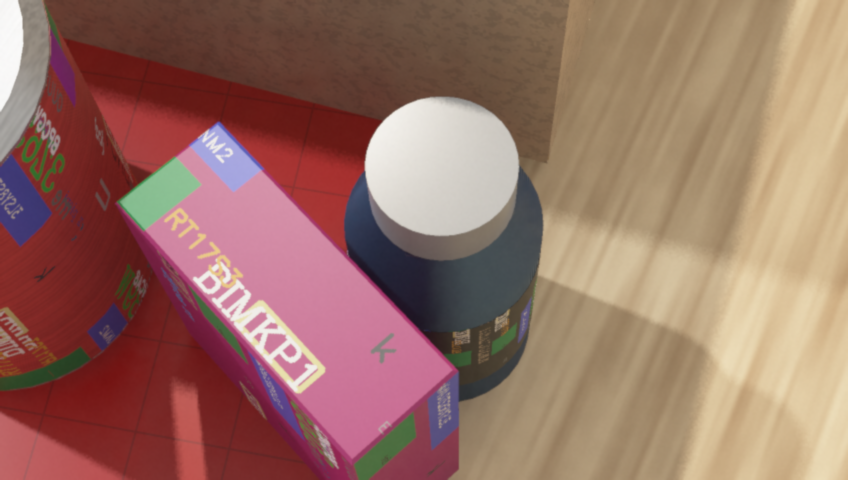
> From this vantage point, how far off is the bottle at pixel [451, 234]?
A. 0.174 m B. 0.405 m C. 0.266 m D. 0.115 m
C
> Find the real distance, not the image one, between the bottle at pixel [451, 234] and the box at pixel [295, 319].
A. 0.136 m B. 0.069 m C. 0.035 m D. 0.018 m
C
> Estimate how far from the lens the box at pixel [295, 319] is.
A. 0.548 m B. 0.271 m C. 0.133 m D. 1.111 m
B
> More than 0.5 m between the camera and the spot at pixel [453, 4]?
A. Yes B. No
B
